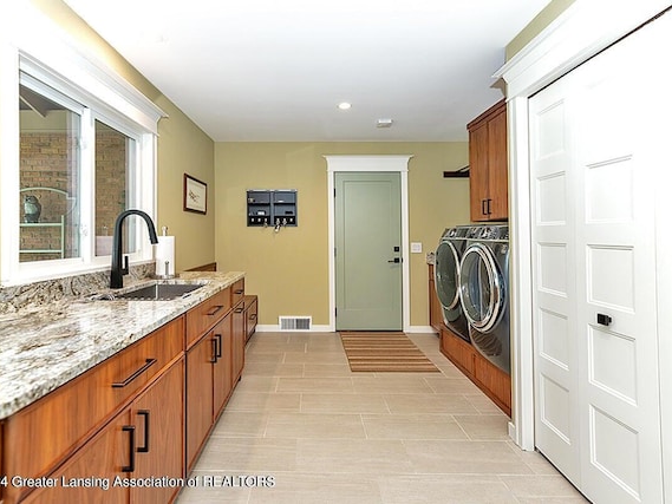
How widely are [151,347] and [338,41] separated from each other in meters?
1.97

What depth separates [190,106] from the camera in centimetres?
362

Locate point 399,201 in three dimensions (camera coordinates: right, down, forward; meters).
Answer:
(0.81, -0.64, 5.02)

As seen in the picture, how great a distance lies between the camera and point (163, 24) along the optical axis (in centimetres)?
221

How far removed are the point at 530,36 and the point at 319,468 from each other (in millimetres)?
2515

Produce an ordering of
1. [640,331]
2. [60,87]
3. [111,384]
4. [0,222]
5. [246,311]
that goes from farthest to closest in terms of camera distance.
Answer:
1. [246,311]
2. [60,87]
3. [0,222]
4. [640,331]
5. [111,384]

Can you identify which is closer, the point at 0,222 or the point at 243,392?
the point at 0,222

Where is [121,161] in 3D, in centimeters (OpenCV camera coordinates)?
(-153, -65, 291)

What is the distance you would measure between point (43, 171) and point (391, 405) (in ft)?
8.12

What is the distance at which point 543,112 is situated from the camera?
1.99 m

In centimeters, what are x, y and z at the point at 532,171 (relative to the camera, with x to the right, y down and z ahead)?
(105, -43, 210)

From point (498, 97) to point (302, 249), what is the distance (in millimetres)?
2774

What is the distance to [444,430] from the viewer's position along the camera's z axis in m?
2.39

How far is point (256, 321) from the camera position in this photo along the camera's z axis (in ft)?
16.1

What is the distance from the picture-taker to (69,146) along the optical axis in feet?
7.54

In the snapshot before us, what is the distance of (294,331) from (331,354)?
1.11 meters

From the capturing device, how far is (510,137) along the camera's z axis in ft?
7.24

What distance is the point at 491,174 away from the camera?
103 inches

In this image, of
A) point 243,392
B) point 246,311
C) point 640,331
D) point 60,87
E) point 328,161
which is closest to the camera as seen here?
point 640,331

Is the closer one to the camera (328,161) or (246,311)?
(246,311)

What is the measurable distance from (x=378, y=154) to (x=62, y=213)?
354 cm

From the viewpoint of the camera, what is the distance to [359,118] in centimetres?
399

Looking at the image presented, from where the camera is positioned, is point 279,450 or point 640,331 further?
point 279,450
